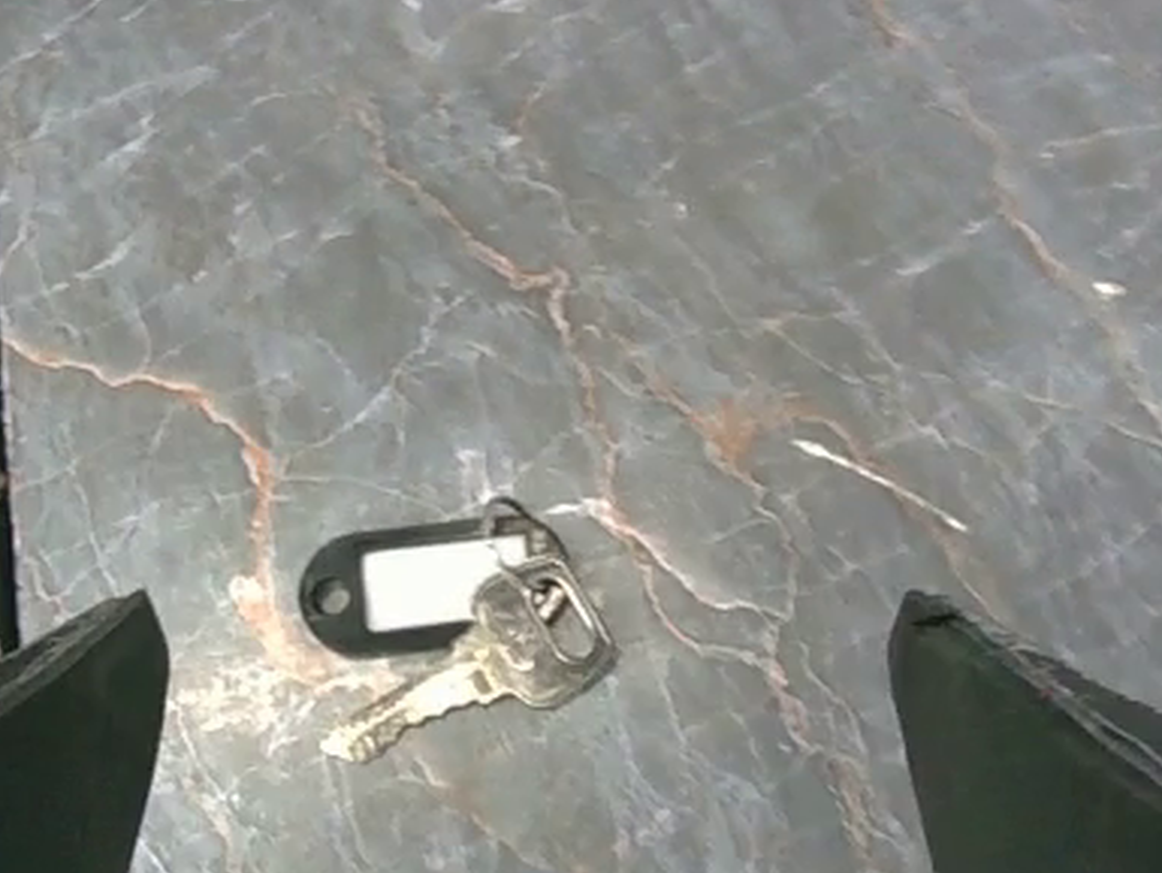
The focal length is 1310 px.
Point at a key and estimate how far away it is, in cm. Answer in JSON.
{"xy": [532, 653], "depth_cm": 22.9}
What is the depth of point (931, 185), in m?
0.256
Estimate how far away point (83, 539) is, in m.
0.244
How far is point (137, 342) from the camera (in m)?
0.258
